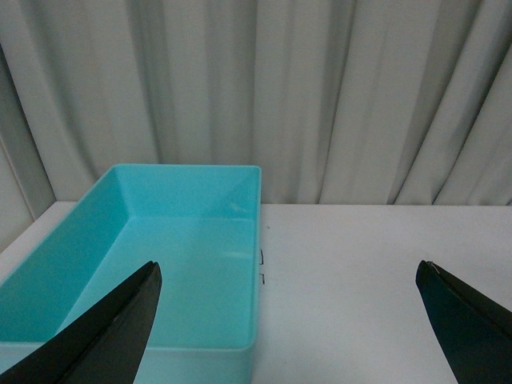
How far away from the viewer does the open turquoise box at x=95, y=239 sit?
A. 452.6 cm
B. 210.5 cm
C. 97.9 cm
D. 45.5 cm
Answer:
D.
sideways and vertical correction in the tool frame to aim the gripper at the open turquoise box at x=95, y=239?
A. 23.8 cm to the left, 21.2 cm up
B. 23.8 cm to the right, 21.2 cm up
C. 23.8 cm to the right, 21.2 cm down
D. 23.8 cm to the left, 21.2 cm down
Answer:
D.
